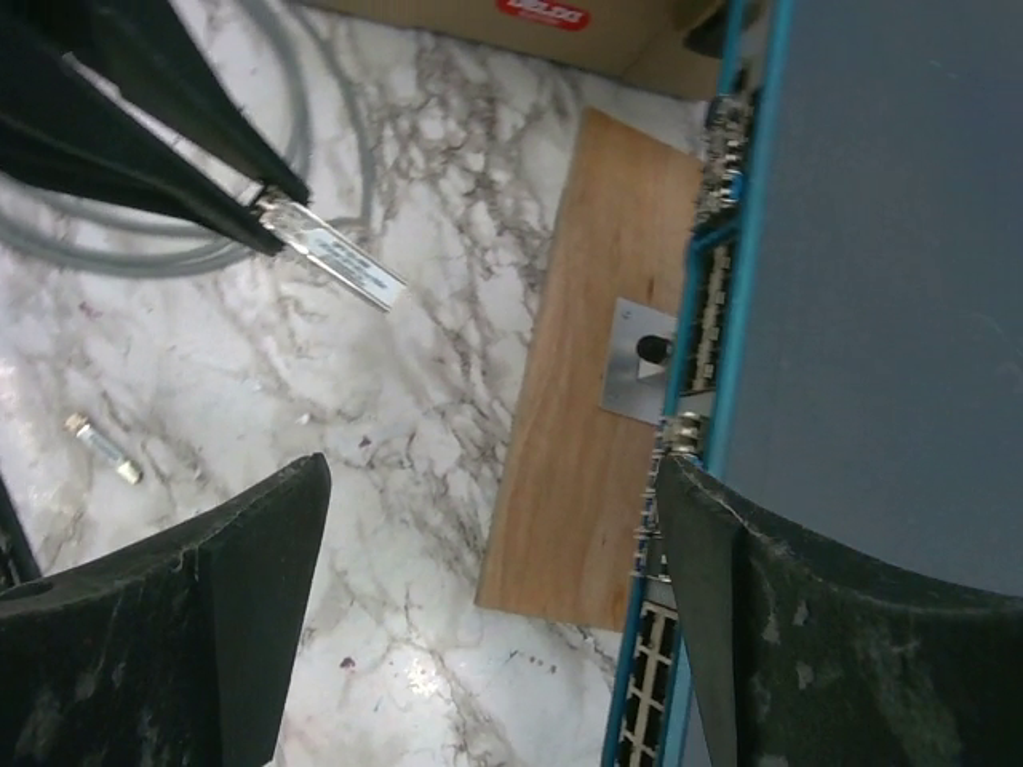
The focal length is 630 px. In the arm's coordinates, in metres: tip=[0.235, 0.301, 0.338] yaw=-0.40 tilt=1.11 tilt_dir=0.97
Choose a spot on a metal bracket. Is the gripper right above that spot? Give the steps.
Metal bracket: at (633, 382)
Spot straight below the gripper: (343, 503)
Offset right in the image: about 0.232 m
Offset up in the image: about 0.099 m
Image right, in the arm's axes = (cos(yaw), sin(yaw)) = (cos(-0.40), sin(-0.40)) = (0.921, -0.389)
Image up, in the arm's axes = (-sin(yaw), cos(yaw)) = (0.389, 0.921)
Move = offset right * image right + offset up * image up = 0.232 * (0.921, -0.389) + 0.099 * (0.389, 0.921) = (0.252, 0.001) m
New position = tip + move = (0.235, 0.301) + (0.252, 0.001) = (0.487, 0.302) m
Length of the move = sqrt(0.252^2 + 0.001^2) = 0.252 m
Lined up (within 0.02 m)? 0.252 >= 0.02, so no
